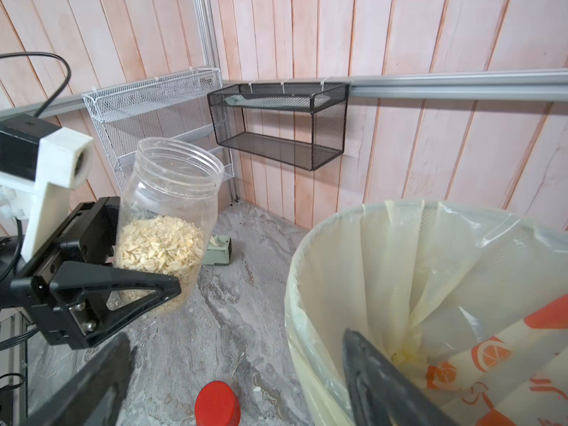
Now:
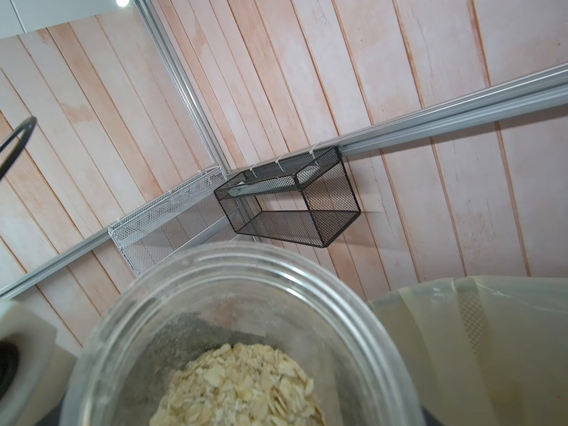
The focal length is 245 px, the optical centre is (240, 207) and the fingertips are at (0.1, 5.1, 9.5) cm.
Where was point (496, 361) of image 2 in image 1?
[427, 253]
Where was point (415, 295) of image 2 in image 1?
[396, 206]
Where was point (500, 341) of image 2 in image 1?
[436, 241]
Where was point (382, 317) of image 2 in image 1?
[365, 218]
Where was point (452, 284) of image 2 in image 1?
[422, 202]
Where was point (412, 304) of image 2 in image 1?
[391, 211]
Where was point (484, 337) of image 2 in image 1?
[428, 237]
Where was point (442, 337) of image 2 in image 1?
[402, 235]
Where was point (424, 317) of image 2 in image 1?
[396, 221]
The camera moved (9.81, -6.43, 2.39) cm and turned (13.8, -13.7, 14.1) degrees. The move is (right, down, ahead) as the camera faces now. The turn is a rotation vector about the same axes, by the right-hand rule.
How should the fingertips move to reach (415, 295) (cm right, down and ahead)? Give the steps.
Same point in image 1: (396, 206)
Lens distortion: small
Corrected for the turn = (396, 206) rotated by (-13.8, 13.7, -14.1) degrees = (499, 216)
Shift in x = 499 - 415 = 84 px
Pixels from centre = 499 - 240 = 259 px
Depth = (focal length * move right - pixels from centre * move ahead) / shift = (245 * 9.81 - 259 * 2.39) / 84 = (2403.45 - 619.01) / 84 = 1784.44 / 84 = 21.2 cm
Right of the camera ~ 15.2 cm
Down from the camera ~ 7.1 cm
From the fingertips = (right, down, depth) - fingertips = (15.2, 7.1, 21.2) - (0.1, 5.1, 9.5) = (15.1, 2.0, 11.7) cm
Would the fingertips close on that exact spot? no
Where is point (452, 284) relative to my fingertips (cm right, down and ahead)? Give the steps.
Same point in image 1: (422, 202)
Lens distortion: small
Corrected for the turn = (422, 202) rotated by (-13.8, 13.7, -14.1) degrees = (534, 203)
Shift in x = 534 - 452 = 82 px
Pixels from centre = 534 - 240 = 294 px
Depth = (focal length * move right - pixels from centre * move ahead) / shift = (245 * 9.81 - 294 * 2.39) / 82 = (2403.45 - 702.66) / 82 = 1700.79 / 82 = 20.7 cm
Right of the camera ~ 18.0 cm
Down from the camera ~ 6.1 cm
From the fingertips = (right, down, depth) - fingertips = (18.0, 6.1, 20.7) - (0.1, 5.1, 9.5) = (17.9, 1.0, 11.2) cm
Would the fingertips close on that exact spot? no
